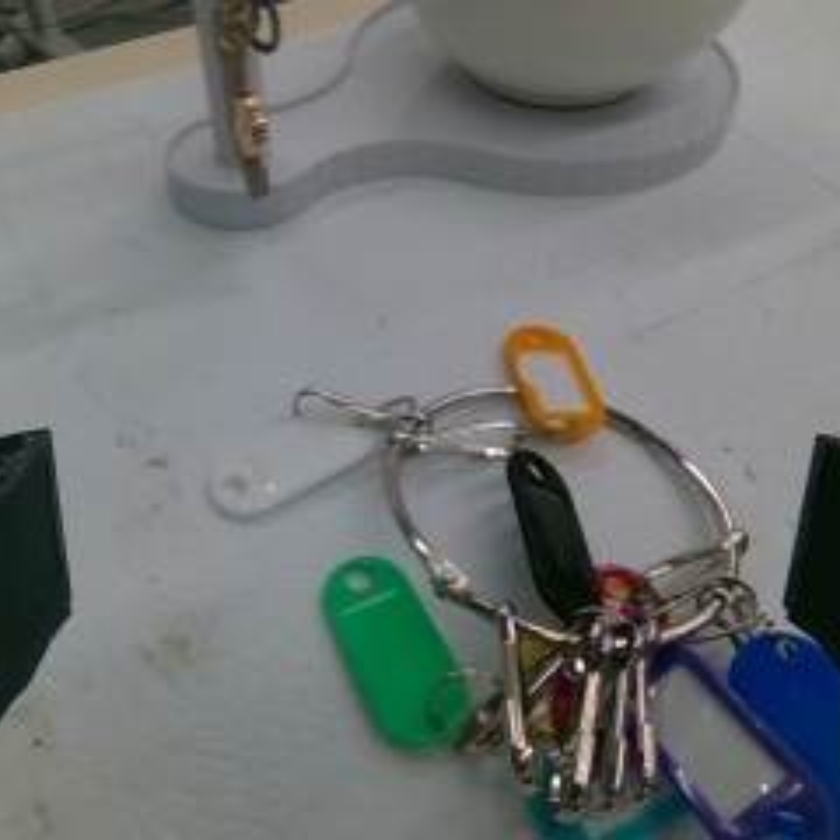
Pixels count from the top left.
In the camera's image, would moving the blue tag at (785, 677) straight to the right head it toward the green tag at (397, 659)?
no
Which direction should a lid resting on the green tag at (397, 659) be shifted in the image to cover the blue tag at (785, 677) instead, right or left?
right
